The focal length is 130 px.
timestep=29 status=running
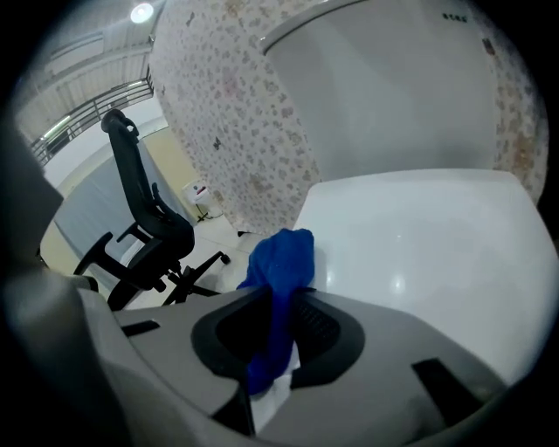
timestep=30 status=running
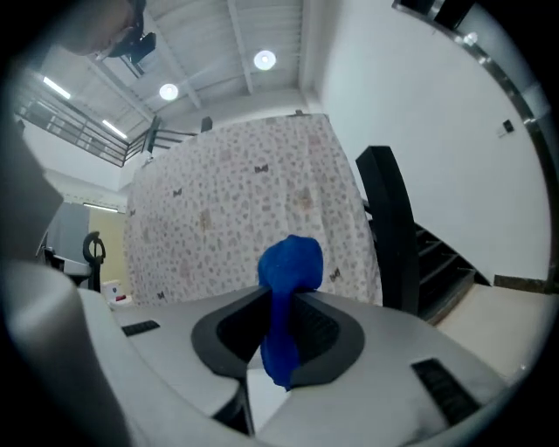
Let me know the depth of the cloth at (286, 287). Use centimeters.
9.5 centimeters
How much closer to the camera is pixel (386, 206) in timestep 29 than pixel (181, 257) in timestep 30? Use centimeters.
55.7 centimeters
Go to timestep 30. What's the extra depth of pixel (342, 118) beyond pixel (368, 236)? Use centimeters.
157.3 centimeters
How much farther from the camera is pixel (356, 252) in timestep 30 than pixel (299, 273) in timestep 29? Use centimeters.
60.9 centimeters
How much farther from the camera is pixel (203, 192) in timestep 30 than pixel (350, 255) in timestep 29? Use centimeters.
61.2 centimeters
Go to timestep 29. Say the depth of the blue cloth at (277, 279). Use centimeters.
9.8 centimeters
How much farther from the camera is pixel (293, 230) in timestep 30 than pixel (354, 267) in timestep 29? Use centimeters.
60.8 centimeters
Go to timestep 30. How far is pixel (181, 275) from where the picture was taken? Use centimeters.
67.2 centimeters
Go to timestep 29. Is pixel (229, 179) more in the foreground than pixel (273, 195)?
no
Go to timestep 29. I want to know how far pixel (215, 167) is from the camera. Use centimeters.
76.7 centimeters
